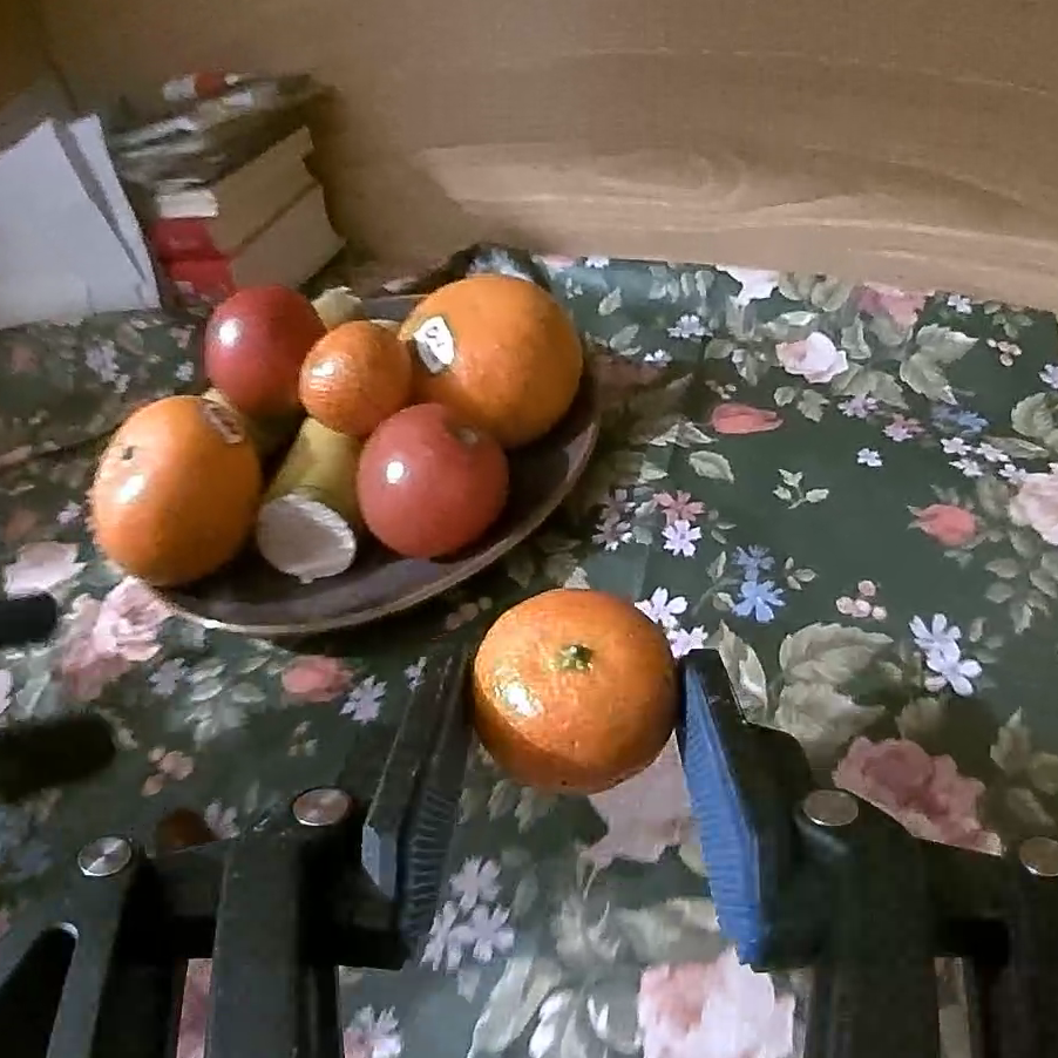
Q1. If I poke the heaped round plate located at (251,599) on its left side, will it slide toward the centre of the photo?
A1. yes

Q2. Which side of the photo is the heaped round plate located at (251,599) on, left or right?
A2. left

Q3. Which way should the floral cloth located at (936,526) slide to reach the nearer side edge of the photo, left or right?
A3. right

